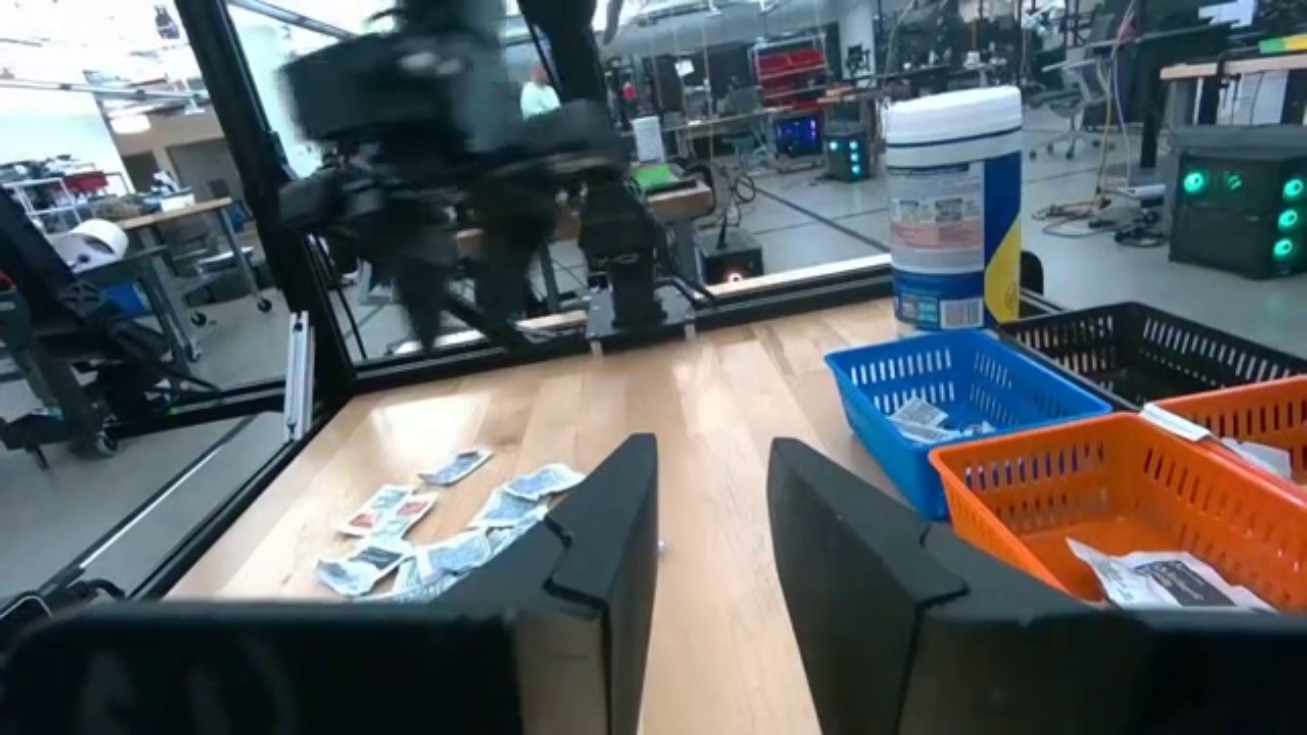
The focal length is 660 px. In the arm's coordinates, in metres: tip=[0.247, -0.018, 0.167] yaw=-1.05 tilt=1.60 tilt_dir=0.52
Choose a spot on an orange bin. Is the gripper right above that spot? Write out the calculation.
Orange bin: pixel (1095, 480)
Going straight down, the gripper lands: below the picture
Gap right in the picture ≈ 0.209 m
Gap up in the picture ≈ 0.228 m
Picture right, in the arm's axes = (cos(yaw), sin(yaw)) = (cos(-1.05), sin(-1.05)) = (0.498, -0.867)
Picture up, in the arm's axes = (-sin(yaw), cos(yaw)) = (0.867, 0.498)
Move = gap right · picture right + gap up · picture up = 0.209 · (0.498, -0.867) + 0.228 · (0.867, 0.498) = (0.302, -0.068) m
Goal = tip + move = (0.247, -0.018) + (0.302, -0.068) = (0.549, -0.086) m
Distance to move = √(0.302² + (-0.068)²) = 0.310 m
Lined up (within 0.02 m)? 0.310 ≥ 0.02, so no
